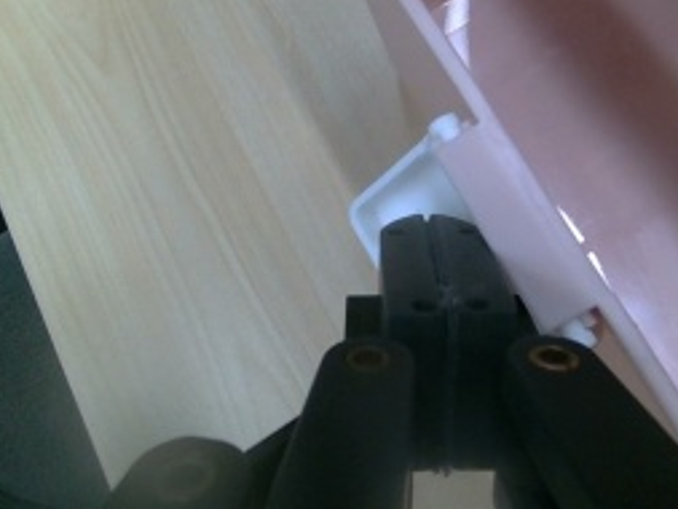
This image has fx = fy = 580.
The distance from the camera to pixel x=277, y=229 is 22.8 centimeters.
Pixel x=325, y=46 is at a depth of 23.3 centimeters.
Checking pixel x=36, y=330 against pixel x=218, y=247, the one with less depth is pixel x=218, y=247.
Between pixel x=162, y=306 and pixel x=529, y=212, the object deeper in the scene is pixel x=162, y=306.
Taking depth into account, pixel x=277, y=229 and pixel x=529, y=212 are 15.0 centimeters apart.
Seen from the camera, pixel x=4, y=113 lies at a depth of 26.8 centimeters.
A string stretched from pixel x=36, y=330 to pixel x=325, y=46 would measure 22.8 centimeters.
